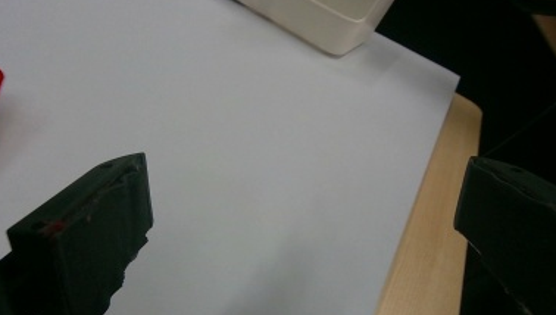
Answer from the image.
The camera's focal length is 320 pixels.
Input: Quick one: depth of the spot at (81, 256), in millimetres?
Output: Around 60 mm
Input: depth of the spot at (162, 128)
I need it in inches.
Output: Around 8.6 in
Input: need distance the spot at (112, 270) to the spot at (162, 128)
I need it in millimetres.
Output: Around 161 mm
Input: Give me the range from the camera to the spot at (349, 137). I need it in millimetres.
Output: Around 286 mm
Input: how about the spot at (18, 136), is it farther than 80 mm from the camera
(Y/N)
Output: Y
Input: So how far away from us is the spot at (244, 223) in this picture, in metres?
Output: Around 0.187 m
